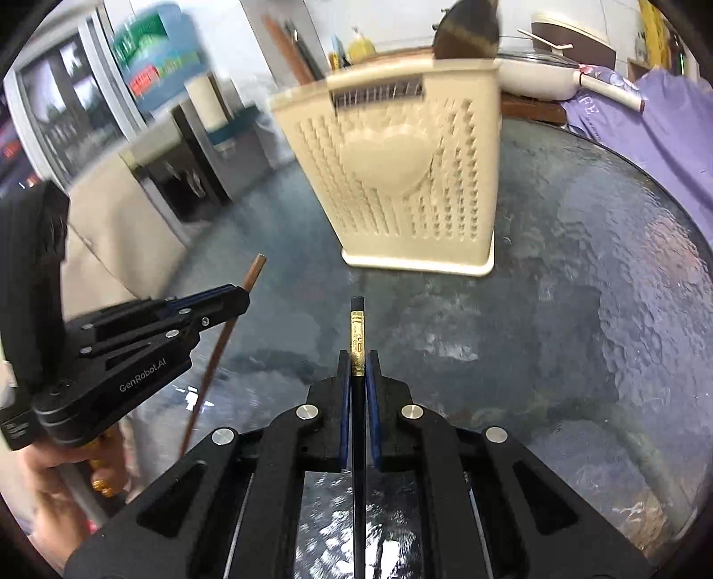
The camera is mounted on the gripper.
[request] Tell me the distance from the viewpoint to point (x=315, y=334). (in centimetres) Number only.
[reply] 21.3
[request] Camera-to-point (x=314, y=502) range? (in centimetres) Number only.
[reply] 12.9
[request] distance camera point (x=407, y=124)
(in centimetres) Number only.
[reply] 12.9
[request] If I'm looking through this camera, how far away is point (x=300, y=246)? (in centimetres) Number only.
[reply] 29.5
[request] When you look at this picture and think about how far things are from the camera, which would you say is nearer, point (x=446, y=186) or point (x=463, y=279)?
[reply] point (x=446, y=186)
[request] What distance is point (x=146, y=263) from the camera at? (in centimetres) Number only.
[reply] 78.9
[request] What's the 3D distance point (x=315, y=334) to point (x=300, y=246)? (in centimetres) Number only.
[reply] 12.0
